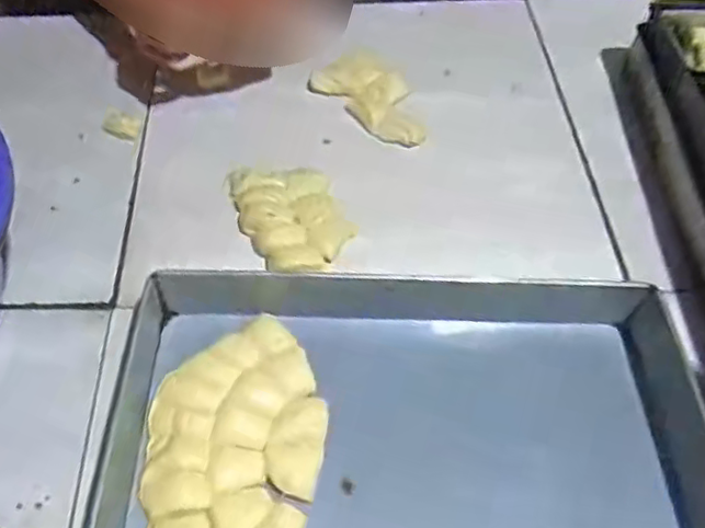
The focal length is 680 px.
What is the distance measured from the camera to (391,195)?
82.3 cm

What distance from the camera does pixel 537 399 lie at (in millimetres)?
565

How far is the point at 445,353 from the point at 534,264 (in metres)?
0.239

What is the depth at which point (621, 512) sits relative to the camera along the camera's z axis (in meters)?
0.539

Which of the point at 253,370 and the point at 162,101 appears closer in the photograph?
the point at 253,370

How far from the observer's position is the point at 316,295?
62.9 cm

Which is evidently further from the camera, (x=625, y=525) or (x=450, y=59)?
(x=450, y=59)

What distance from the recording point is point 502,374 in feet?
1.876

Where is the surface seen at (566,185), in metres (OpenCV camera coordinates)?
(0.236, -0.087, 0.781)

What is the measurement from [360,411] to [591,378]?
19.2 cm

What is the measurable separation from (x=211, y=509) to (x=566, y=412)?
29.2cm

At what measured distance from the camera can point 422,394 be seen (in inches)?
22.68

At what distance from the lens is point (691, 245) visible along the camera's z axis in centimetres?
69.6

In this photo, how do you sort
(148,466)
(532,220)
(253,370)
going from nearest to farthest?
(148,466) → (253,370) → (532,220)

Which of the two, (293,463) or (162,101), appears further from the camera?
(162,101)

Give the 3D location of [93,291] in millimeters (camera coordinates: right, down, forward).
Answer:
(-268, 29, 681)

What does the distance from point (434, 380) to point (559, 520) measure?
140 millimetres

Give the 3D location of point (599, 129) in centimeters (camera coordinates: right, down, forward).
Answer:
(29.7, -16.3, 86.0)

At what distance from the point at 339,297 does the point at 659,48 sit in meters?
0.456

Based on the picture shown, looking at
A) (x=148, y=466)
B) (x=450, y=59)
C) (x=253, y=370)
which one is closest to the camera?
(x=148, y=466)

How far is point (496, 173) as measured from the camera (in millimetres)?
813

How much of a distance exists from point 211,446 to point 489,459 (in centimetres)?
22.3

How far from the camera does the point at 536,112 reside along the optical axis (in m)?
0.819
